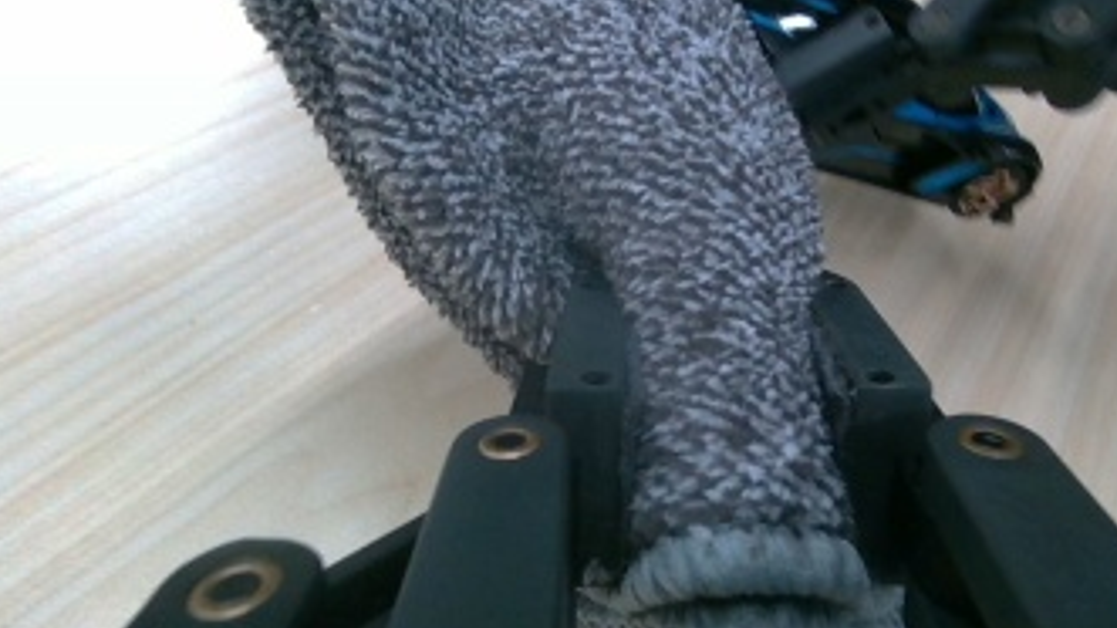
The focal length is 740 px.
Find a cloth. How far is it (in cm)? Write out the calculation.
Position in the image: (501, 25)
Edges: (450, 318), (797, 138)
Size in the image = √((797 − 450)² + (318 − 138)²) = 391 px
Actual size ≈ 6.0 cm
Depth = focal length × actual size / size in the image = 740 × 6.0 / 391 = 11.4 cm
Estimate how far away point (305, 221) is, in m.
0.200
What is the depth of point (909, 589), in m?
0.080
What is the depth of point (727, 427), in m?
0.084
